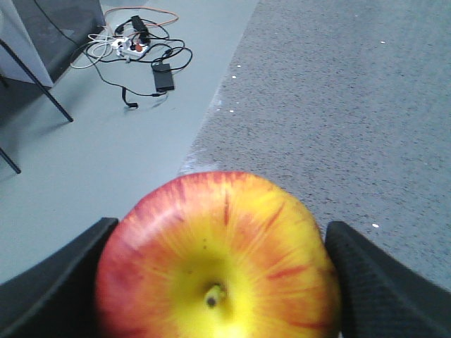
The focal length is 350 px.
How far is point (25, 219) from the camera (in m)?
1.412
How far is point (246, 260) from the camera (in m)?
0.094
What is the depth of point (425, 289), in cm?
7.4
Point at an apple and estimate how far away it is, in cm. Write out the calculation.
Position in the image: (218, 256)
Opposite edges: (101, 254), (327, 254)
Span in the image = 327 - 101 = 226 px
Actual span ≈ 6.3 cm
Distance = focal length · actual span / span in the image = 350 · 6.3 / 226 = 9.8 cm
